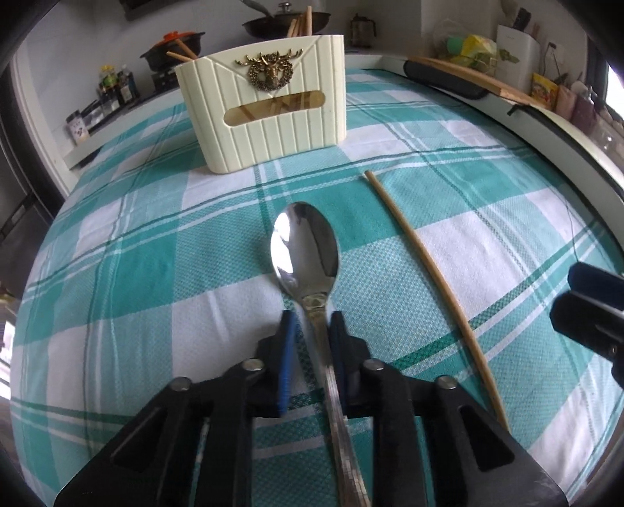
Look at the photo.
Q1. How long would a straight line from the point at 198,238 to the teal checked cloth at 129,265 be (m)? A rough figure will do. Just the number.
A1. 0.07

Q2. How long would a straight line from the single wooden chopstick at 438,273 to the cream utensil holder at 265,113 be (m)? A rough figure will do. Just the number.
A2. 0.20

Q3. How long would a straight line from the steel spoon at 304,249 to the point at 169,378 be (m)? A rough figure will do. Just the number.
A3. 0.12

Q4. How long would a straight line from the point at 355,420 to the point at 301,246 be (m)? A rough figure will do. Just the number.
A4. 0.10

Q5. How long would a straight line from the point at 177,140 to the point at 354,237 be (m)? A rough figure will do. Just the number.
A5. 0.34

